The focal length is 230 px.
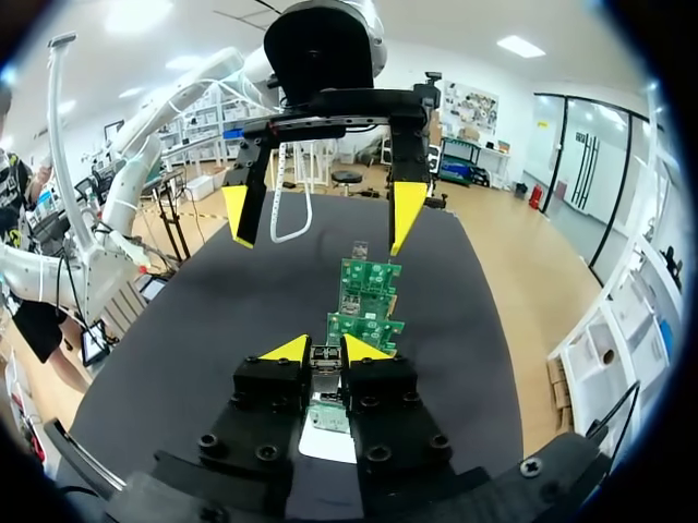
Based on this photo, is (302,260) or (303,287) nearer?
(303,287)

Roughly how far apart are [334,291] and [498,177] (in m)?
4.68

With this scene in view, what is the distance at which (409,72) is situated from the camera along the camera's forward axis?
9.651ft

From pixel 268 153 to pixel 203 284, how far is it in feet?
1.18

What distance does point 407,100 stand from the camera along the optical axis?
12.1 centimetres

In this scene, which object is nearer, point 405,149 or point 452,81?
point 405,149

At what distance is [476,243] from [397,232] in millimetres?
2308

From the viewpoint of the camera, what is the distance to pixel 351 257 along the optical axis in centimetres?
49.5

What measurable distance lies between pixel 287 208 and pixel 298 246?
20.5 centimetres

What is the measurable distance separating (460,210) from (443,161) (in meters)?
1.37

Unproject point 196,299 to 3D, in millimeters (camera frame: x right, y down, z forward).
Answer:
(-260, 85, 376)

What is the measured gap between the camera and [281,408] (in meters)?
0.07

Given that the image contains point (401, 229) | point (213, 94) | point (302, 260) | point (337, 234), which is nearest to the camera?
point (401, 229)

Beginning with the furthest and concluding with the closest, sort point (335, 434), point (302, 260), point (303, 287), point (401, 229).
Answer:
point (302, 260)
point (303, 287)
point (335, 434)
point (401, 229)

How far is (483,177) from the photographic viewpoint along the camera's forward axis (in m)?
3.43

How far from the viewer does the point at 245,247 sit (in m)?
0.51

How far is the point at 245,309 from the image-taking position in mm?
368

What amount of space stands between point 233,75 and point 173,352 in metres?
0.67

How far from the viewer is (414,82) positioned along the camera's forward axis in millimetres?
3037

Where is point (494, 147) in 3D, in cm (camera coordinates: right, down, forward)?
(312.3, -207.8, 333.2)

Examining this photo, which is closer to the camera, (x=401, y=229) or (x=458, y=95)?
(x=401, y=229)

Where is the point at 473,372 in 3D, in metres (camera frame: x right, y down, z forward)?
(0.213, 0.180, 0.270)

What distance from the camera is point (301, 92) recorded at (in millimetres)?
137
